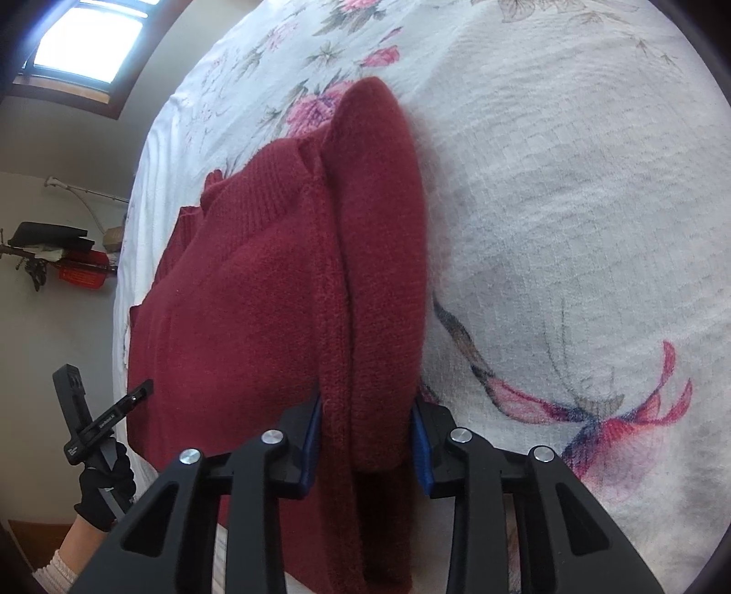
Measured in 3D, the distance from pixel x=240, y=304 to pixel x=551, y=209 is 17 centimetres.
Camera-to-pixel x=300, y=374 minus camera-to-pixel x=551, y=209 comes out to 5 centimetres.
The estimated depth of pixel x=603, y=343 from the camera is 6 centimetres.
